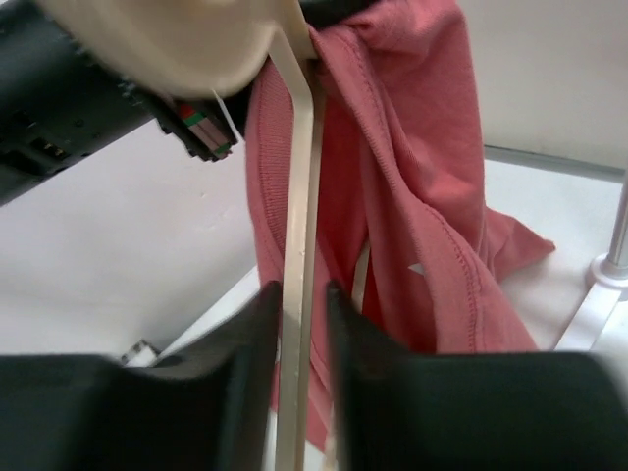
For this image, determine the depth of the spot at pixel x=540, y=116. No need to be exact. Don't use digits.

Twenty-six inches.

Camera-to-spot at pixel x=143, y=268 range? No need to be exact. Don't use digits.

Twenty-eight inches.

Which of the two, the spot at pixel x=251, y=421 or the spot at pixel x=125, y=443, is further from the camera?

The spot at pixel x=251, y=421.

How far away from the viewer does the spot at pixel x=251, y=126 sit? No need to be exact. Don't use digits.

Six inches.

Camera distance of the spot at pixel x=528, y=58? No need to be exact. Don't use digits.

Twenty-four inches.

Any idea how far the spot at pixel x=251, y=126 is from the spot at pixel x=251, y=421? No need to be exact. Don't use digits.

Four inches.

